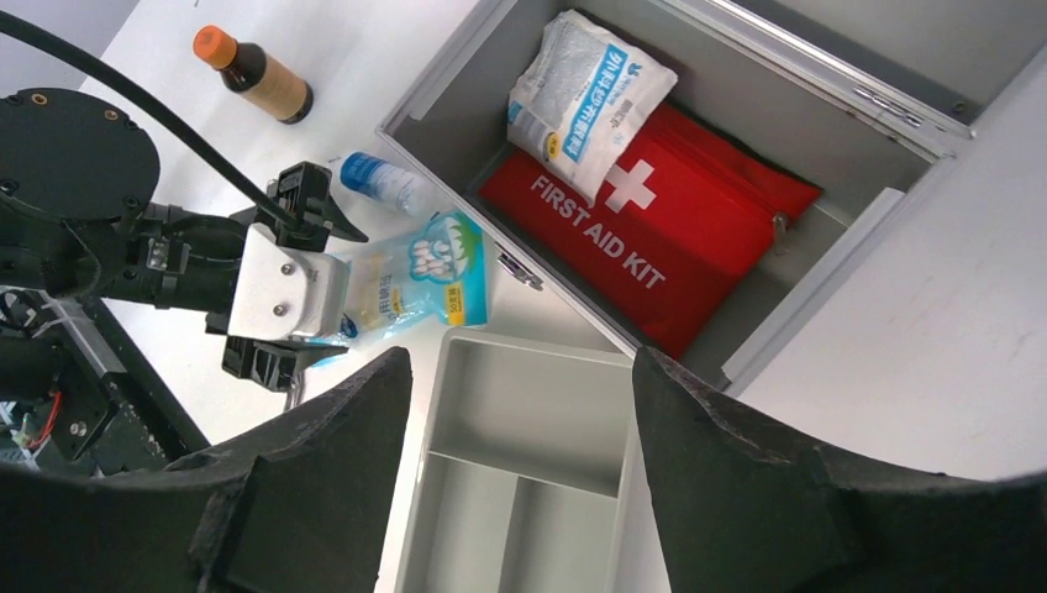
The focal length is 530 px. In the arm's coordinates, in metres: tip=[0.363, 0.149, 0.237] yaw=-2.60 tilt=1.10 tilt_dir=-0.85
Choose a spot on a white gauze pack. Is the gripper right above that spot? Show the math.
White gauze pack: pixel (592, 93)
Spot straight below the gripper: (634, 377)
Offset right in the picture ≈ -0.010 m
Offset up in the picture ≈ 0.178 m
Picture right, in the arm's axes = (cos(yaw), sin(yaw)) = (cos(-2.60), sin(-2.60)) = (-0.857, -0.516)
Picture up, in the arm's axes = (-sin(yaw), cos(yaw)) = (0.516, -0.857)
Move = offset right × picture right + offset up × picture up = -0.010 × (-0.857, -0.516) + 0.178 × (0.516, -0.857) = (0.100, -0.147) m
Goal = tip + move = (0.363, 0.149) + (0.100, -0.147) = (0.463, 0.002) m
Length of the move = √(0.100² + (-0.147)²) = 0.178 m
Lined up (within 0.02 m)? 0.178 ≥ 0.02, so no
